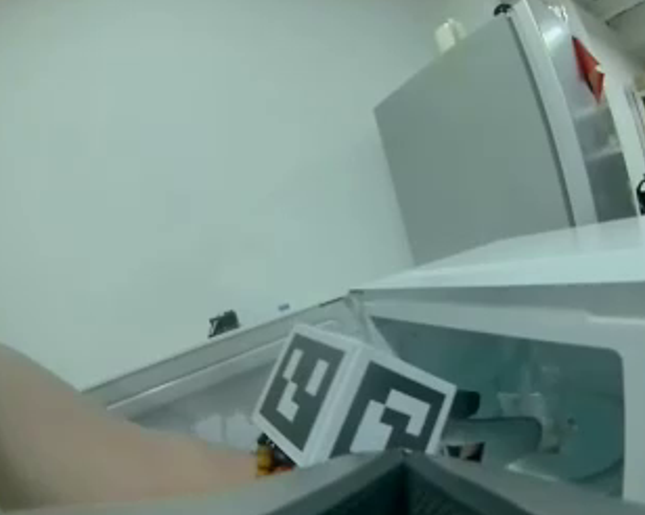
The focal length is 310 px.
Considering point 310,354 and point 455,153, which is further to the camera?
point 455,153

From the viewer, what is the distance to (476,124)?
639 millimetres

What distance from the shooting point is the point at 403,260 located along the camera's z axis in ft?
3.286

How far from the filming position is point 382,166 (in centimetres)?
102.0

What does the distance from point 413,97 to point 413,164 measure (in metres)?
0.182

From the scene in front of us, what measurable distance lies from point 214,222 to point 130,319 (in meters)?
0.330

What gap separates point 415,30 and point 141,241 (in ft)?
4.117

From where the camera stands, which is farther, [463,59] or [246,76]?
[246,76]

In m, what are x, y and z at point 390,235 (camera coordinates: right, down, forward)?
(0.214, -0.073, 0.999)

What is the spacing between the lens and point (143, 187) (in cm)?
84.1

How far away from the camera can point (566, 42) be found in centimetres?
52.1

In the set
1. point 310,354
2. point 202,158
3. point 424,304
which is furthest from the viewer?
point 202,158

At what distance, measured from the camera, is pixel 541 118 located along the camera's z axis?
1.633ft

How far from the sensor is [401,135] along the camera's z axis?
2.839ft

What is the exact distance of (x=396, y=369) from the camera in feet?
0.479

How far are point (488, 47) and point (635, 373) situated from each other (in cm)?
72.9

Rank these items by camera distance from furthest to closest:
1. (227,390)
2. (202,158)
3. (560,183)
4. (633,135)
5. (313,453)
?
(633,135)
(202,158)
(560,183)
(227,390)
(313,453)

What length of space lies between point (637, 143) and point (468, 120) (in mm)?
2675

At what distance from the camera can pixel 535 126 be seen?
51.5 cm

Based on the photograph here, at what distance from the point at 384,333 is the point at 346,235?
2.052 ft

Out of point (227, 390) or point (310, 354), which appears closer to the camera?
point (310, 354)

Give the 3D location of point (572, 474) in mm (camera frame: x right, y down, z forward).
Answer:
(210, 192, 182)

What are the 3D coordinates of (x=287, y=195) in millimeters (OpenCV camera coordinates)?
(-102, -177, 933)
